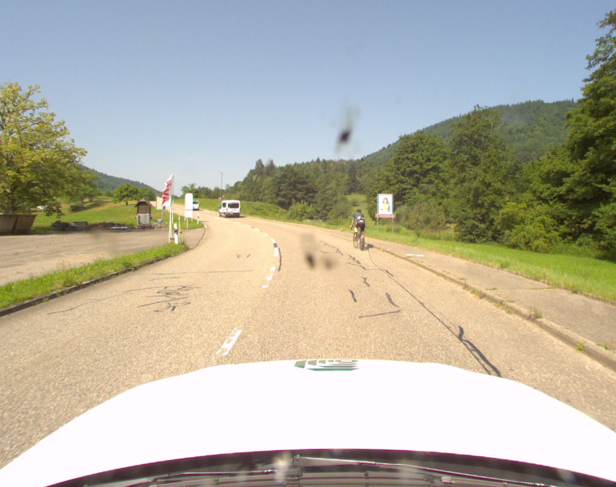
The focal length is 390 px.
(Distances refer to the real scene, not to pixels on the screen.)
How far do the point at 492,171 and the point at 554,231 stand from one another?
12718 millimetres

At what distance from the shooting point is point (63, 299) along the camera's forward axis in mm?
7835

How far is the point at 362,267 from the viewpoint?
11044 millimetres

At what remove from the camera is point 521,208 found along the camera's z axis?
1481 inches

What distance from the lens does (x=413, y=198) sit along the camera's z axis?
226 ft

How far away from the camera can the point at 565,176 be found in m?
37.5

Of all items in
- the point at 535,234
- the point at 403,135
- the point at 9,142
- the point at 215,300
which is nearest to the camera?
the point at 215,300

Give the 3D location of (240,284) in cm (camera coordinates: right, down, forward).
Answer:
(-146, 89, 879)

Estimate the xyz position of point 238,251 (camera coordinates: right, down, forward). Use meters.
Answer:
(-2.92, 0.29, 16.75)

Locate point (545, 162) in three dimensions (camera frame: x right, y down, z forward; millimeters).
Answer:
(23784, -7988, 37391)

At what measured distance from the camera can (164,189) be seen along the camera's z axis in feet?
129

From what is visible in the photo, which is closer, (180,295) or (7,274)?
(180,295)

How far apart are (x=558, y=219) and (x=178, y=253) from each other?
34.5 meters

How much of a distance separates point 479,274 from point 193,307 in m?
6.20

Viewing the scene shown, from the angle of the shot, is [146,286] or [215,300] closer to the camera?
[215,300]

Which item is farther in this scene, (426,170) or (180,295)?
(426,170)

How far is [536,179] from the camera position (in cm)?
3739

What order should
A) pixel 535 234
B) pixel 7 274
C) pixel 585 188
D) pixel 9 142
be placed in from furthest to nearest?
pixel 535 234 > pixel 585 188 > pixel 9 142 > pixel 7 274

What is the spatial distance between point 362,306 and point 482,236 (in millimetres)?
46471

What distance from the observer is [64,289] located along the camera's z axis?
27.8ft

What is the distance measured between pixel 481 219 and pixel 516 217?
31.8ft

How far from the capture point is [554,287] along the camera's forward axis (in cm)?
707

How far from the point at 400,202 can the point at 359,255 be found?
2512 inches
